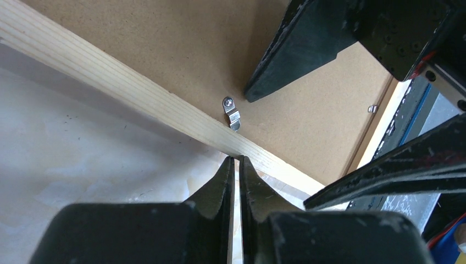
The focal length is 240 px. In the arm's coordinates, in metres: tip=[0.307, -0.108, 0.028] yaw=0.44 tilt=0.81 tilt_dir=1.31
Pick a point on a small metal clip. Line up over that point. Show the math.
Small metal clip: at (232, 112)
Going straight down, the gripper lands at: (221, 153)
Offset right in the picture ≈ 0.001 m
Offset up in the picture ≈ 0.031 m
Picture right, in the arm's axes = (cos(yaw), sin(yaw)) = (cos(0.44), sin(0.44)) = (0.905, 0.426)
Picture up, in the arm's axes = (-sin(yaw), cos(yaw)) = (-0.426, 0.905)
Move = offset right · picture right + offset up · picture up = 0.001 · (0.905, 0.426) + 0.031 · (-0.426, 0.905) = (-0.012, 0.028) m
Target = tip + move = (0.307, -0.108) + (-0.012, 0.028) = (0.295, -0.080) m
Length of the move = √((-0.012)² + 0.028²) = 0.030 m
Lined up already (within 0.02 m)? 0.030 ≥ 0.02, so no
